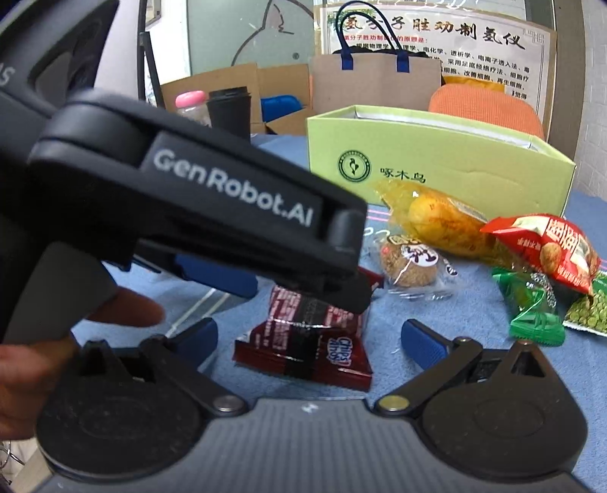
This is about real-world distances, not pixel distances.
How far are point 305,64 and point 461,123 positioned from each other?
26.82 inches

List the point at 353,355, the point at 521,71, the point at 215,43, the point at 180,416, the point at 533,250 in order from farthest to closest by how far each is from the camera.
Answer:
the point at 215,43 → the point at 521,71 → the point at 533,250 → the point at 353,355 → the point at 180,416

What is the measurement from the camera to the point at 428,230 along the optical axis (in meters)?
0.190

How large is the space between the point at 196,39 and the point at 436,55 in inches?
50.94

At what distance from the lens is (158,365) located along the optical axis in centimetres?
6.6

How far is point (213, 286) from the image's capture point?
16.5cm

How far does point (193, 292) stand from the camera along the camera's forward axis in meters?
0.195

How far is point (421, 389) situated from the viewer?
0.202 feet

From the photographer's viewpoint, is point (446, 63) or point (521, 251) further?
point (446, 63)

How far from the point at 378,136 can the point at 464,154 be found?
0.085m

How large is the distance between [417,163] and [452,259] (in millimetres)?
101

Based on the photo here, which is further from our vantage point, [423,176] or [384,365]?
[423,176]

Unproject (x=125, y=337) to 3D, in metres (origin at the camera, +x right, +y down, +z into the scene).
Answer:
(-0.130, 0.059, 0.158)

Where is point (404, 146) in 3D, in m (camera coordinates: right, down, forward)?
(0.087, -0.102, 0.247)

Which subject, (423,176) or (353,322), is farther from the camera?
(423,176)

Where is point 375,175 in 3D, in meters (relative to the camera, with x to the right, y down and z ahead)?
(0.063, -0.079, 0.276)

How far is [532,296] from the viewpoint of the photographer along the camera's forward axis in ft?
0.441

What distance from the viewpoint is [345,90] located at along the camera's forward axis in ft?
2.658

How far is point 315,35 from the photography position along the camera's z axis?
933 millimetres

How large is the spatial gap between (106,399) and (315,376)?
0.343 ft

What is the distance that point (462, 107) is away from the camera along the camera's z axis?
61.4cm

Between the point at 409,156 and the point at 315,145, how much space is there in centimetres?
10.0

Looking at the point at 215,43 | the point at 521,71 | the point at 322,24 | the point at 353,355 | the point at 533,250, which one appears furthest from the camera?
the point at 215,43
